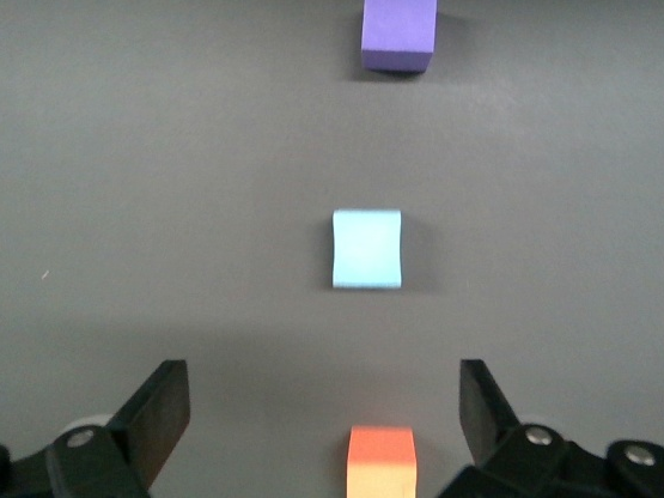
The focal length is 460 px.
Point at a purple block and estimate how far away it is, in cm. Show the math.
Pixel: (400, 25)
Edges: (361, 24), (436, 27)
Size in the image = sqrt((436 - 361)**2 + (27 - 24)**2) = 75 px
Real size ~ 6.4 cm
Depth = focal length * real size / size in the image = 460 * 6.4 / 75 = 39.3 cm
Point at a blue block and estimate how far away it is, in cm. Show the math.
Pixel: (369, 249)
Edges: (367, 210), (367, 289)
Size in the image = 289 - 210 = 79 px
Real size ~ 7.4 cm
Depth = focal length * real size / size in the image = 460 * 7.4 / 79 = 43.1 cm
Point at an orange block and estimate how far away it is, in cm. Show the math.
Pixel: (383, 462)
Edges: (347, 462), (416, 462)
Size in the image = 416 - 347 = 69 px
Real size ~ 6.2 cm
Depth = focal length * real size / size in the image = 460 * 6.2 / 69 = 41.3 cm
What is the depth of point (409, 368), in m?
0.46
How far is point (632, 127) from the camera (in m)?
0.44
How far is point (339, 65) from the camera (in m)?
0.46
